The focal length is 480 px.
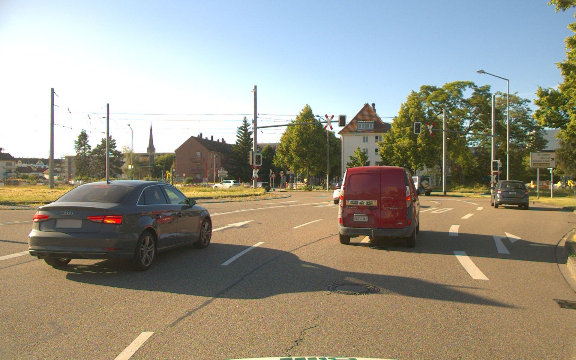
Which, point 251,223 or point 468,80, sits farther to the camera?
point 468,80

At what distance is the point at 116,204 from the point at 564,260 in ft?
27.5

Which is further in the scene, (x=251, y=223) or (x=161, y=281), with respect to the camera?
(x=251, y=223)

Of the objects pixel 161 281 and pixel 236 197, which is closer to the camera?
pixel 161 281

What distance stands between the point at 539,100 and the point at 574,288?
2677cm

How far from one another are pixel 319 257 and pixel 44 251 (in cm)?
481

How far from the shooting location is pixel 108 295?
6303 mm

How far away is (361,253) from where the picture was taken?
9999 mm

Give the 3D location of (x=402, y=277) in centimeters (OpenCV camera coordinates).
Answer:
(175, 153, 773)

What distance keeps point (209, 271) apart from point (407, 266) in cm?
352

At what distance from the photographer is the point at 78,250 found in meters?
6.56

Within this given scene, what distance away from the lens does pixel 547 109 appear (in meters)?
30.2

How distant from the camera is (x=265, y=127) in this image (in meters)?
41.0

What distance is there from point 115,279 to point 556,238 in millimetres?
11135

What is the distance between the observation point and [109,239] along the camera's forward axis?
22.8 ft

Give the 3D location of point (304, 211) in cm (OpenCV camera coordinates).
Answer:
(50, 138, 2052)

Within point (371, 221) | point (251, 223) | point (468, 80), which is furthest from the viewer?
point (468, 80)

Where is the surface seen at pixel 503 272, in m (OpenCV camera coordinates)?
(3.59, 1.54, 8.24)

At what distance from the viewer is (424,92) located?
207ft

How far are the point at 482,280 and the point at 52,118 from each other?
42844 mm

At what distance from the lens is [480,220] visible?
17.4 metres

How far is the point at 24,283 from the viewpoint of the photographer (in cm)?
682

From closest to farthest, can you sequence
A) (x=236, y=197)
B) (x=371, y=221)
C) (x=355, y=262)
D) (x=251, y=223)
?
(x=355, y=262) → (x=371, y=221) → (x=251, y=223) → (x=236, y=197)
